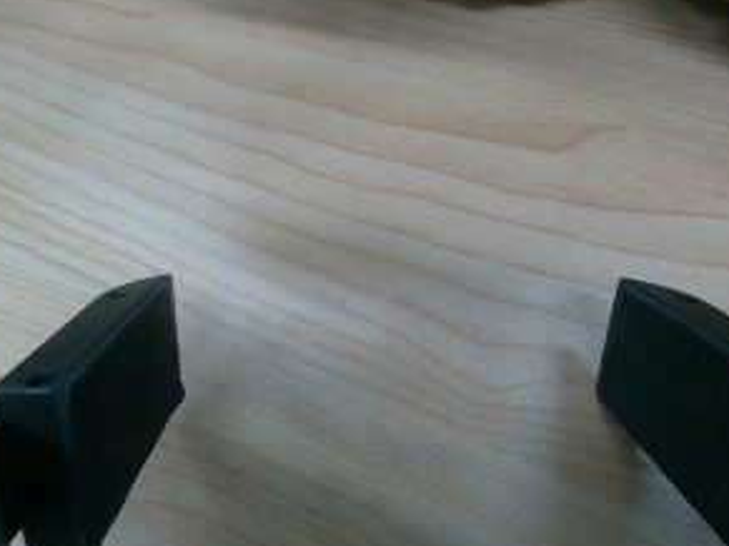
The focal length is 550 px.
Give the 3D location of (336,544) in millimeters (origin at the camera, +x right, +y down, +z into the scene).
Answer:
(-5, 48, 94)

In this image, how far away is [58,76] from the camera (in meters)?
0.153

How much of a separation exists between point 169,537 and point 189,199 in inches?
2.98

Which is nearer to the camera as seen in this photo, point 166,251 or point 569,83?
point 166,251

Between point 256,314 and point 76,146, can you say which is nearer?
point 256,314

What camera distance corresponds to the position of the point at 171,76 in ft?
0.500

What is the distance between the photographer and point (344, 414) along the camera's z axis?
106 millimetres

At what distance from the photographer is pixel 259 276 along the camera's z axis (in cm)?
12.1

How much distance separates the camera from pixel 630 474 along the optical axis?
10.0cm

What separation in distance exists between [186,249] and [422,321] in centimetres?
5.6

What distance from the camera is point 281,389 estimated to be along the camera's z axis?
108 millimetres

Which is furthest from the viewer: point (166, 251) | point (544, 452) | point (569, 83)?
point (569, 83)

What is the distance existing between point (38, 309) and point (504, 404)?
0.335 ft

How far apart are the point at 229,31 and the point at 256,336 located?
0.327 feet

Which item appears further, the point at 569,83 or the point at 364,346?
the point at 569,83

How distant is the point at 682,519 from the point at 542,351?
0.037 meters

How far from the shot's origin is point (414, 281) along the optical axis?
0.392 ft

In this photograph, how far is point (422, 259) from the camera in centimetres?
12.2

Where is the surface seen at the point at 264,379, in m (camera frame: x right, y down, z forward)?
(-0.020, 0.022, 0.109)

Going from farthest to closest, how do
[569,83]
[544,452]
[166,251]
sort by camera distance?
[569,83], [166,251], [544,452]

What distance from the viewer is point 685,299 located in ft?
0.277

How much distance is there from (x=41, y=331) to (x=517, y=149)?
0.119 metres

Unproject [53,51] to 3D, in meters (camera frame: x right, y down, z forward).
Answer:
(-0.093, -0.066, 0.158)
